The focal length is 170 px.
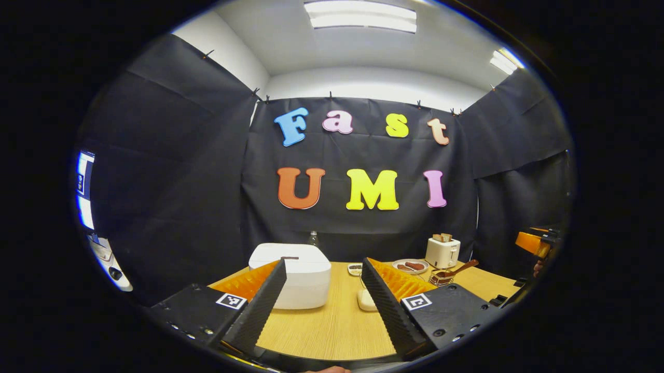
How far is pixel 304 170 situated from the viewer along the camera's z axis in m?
1.046

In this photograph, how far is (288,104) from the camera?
1.114m

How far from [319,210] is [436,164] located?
33.50 inches

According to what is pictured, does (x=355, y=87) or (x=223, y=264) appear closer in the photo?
(x=223, y=264)

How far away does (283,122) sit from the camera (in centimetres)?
109.5

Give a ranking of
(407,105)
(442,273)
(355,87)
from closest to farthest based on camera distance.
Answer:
(442,273) → (407,105) → (355,87)

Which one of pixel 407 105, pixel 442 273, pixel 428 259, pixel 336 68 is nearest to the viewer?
pixel 442 273

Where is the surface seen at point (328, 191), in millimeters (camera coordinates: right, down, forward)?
(-23, 17, 1018)

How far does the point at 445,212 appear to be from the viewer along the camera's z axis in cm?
88.7

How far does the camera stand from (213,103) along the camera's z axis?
0.690 meters

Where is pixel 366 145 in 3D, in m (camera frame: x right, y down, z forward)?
(0.231, -0.331, 1.051)

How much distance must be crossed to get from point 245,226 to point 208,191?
355 millimetres

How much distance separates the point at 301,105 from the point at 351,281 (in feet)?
4.323

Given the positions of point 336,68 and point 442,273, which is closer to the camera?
point 442,273

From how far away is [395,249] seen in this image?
92.6 cm

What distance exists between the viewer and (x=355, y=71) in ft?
5.574

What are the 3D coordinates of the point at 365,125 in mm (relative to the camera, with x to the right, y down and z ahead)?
(238, -509, 1076)

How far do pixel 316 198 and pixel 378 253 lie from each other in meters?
0.552

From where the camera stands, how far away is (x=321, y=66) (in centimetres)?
193.0

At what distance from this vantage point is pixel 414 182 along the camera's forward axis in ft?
3.224

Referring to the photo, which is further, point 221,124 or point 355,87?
point 355,87

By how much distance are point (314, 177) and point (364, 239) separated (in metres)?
0.533

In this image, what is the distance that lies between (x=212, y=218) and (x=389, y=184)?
1.097m
